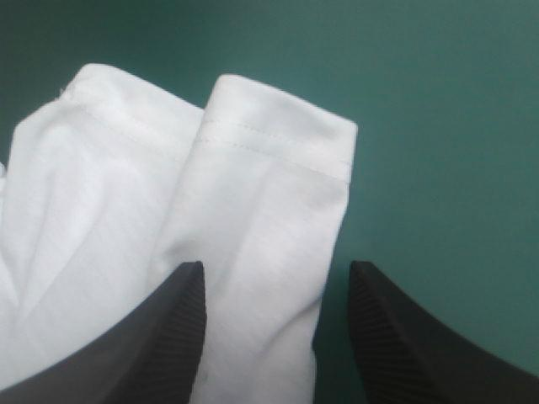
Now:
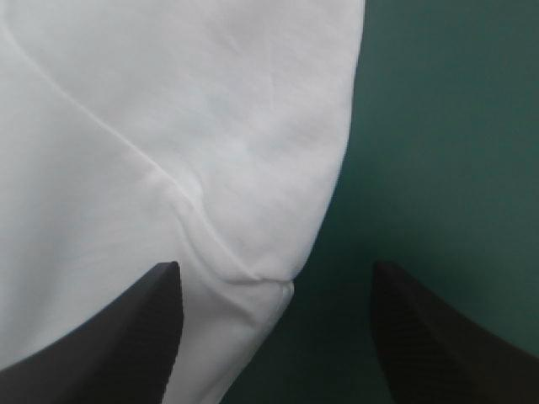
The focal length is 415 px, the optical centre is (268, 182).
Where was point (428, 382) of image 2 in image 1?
on the gripper
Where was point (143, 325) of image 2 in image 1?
on the gripper
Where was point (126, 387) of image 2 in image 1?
on the gripper
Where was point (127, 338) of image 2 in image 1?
on the gripper
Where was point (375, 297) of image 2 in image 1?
on the gripper
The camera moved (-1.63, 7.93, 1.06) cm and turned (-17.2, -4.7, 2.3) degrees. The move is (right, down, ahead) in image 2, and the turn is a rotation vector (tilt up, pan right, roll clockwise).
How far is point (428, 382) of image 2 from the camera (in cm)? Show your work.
Same point in image 1: it moves with the camera, so can't triangulate
Depth ≈ 8.3 cm
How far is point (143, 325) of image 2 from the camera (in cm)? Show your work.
Same point in image 1: it moves with the camera, so can't triangulate
Depth ≈ 9.1 cm
